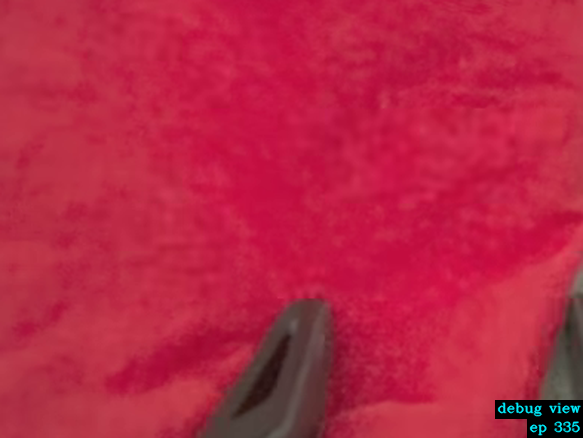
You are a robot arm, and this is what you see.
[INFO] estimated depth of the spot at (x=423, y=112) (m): 0.104
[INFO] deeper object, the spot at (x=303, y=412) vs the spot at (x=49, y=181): spot at (x=49, y=181)
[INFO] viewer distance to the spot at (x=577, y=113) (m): 0.099
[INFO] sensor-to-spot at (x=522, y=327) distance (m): 0.092
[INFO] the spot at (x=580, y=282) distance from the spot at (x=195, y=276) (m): 0.054
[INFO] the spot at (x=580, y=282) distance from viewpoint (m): 0.098
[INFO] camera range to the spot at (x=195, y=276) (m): 0.107
